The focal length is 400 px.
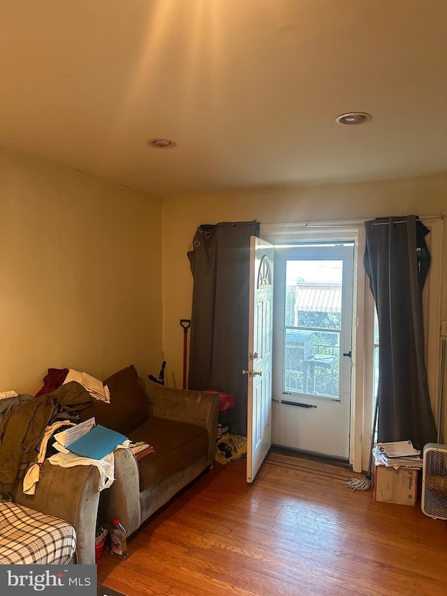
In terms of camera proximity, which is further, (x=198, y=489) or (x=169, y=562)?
(x=198, y=489)

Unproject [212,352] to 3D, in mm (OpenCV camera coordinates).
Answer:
(-103, 516, 3801)

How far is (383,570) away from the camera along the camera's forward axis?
231 centimetres

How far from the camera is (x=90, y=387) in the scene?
9.67 ft

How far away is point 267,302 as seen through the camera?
137 inches

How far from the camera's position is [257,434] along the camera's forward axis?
129 inches

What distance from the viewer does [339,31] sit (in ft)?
4.20

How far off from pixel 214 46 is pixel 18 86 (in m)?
0.90

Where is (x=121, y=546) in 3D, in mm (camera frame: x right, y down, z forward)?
(-602, 1459, 2361)

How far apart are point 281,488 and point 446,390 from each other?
4.92 ft

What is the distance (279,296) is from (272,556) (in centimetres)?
211

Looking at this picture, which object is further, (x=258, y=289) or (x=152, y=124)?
(x=258, y=289)

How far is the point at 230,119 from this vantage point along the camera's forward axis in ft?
6.58

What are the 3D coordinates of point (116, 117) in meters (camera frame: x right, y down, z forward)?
(-0.53, -0.90, 2.00)

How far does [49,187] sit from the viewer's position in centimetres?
284

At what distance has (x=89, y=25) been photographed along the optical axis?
1.28 metres

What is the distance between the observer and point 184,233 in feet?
13.3

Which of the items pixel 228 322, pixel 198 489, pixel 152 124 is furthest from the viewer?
pixel 228 322

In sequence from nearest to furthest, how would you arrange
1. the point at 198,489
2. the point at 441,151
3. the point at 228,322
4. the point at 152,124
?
the point at 152,124 < the point at 441,151 < the point at 198,489 < the point at 228,322

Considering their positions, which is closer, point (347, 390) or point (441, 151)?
point (441, 151)

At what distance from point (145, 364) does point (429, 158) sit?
2.94 meters

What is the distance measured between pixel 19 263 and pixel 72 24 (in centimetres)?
176

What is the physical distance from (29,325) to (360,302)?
99.9 inches
